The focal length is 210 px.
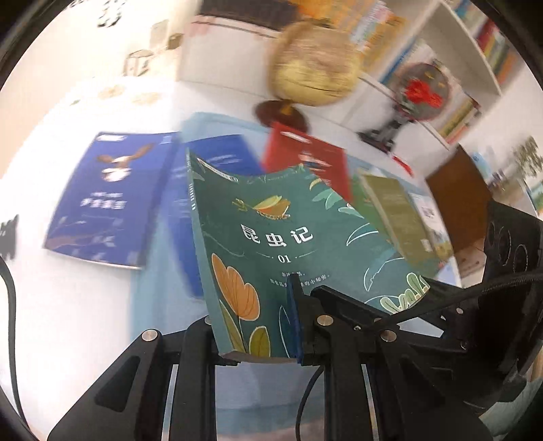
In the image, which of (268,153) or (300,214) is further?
(268,153)

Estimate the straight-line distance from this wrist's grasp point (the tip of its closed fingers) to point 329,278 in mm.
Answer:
47

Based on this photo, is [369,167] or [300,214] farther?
[369,167]

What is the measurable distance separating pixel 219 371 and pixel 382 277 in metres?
0.177

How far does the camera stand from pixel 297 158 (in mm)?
348

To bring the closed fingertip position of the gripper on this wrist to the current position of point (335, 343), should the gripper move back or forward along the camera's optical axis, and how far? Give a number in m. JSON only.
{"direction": "back", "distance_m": 0.066}

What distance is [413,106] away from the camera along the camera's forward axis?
1.388 ft

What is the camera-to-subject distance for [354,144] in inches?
20.30

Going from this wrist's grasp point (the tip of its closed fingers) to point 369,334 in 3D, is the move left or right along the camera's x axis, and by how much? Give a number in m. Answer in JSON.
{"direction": "right", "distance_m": 0.040}

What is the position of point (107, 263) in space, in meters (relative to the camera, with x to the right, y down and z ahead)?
(-0.178, 0.040, 0.176)

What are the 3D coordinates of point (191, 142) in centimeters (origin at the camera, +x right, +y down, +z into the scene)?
(-12.0, -13.0, 28.7)

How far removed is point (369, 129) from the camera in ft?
1.798

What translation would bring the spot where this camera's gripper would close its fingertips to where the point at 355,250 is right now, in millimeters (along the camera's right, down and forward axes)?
(70, -15, 30)

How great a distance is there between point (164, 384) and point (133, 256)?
0.178 m

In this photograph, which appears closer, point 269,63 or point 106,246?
point 106,246

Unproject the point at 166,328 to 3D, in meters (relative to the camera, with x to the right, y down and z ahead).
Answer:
(-0.103, 0.102, 0.173)

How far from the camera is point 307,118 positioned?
0.488 meters

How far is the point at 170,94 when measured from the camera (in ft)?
1.157

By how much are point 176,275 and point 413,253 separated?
0.416 meters

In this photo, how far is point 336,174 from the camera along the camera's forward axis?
368mm

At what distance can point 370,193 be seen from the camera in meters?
0.383

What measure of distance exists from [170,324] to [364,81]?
0.639 metres

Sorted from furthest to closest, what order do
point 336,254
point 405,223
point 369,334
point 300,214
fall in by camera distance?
point 405,223, point 300,214, point 336,254, point 369,334

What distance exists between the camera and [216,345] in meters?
0.071

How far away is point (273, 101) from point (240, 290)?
46.2 cm

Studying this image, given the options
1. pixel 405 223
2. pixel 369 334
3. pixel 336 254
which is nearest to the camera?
pixel 369 334

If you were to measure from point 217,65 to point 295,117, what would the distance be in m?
0.230
